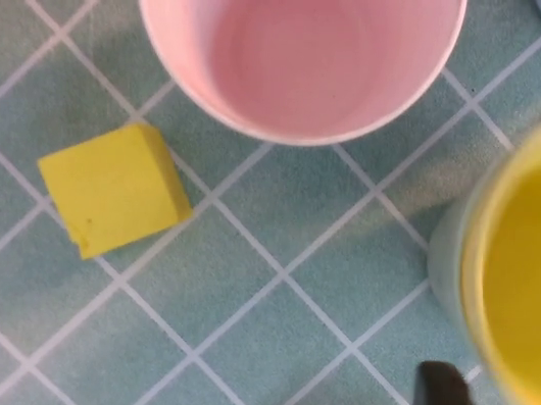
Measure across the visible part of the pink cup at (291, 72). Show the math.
Physical size ≈ 6.4 cm
Edge pixels: (169, 72), (439, 72)
Size in the image = 439 − 169 = 270 px
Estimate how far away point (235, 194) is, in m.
0.23
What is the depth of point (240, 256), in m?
0.24
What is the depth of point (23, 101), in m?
0.23
